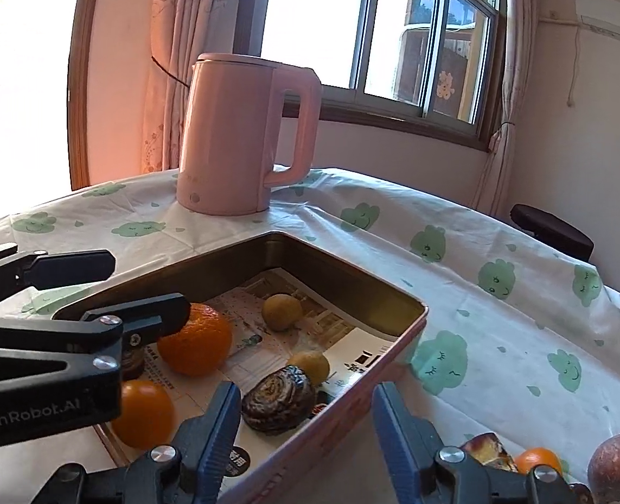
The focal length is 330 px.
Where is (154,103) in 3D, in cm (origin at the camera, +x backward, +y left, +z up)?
(-86.4, 46.1, 46.8)

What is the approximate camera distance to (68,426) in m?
0.06

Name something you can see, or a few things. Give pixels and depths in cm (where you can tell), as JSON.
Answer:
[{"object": "pink tin", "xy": [344, 391]}, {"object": "pink kettle", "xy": [241, 141], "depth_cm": 40.1}, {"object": "brown pointed fruit", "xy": [617, 466]}]

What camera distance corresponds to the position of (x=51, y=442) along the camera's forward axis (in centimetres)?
11.8

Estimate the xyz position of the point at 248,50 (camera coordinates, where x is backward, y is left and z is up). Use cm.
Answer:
(-100.6, 20.6, 71.6)

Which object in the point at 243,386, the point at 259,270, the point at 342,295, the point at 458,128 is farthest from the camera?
the point at 458,128

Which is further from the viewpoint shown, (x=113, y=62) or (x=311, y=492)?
(x=113, y=62)

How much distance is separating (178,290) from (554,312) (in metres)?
0.37

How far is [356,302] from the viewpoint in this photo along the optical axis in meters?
0.25

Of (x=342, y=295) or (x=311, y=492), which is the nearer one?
(x=311, y=492)

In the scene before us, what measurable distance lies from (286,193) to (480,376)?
37.3 cm

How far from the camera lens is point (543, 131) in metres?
1.85

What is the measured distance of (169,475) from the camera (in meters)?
0.06

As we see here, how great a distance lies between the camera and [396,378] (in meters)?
0.20

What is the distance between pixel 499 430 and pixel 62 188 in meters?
1.23

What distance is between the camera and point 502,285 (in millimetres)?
331

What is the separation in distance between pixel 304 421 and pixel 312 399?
0.038 feet

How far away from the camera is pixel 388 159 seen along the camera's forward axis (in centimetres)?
158.6
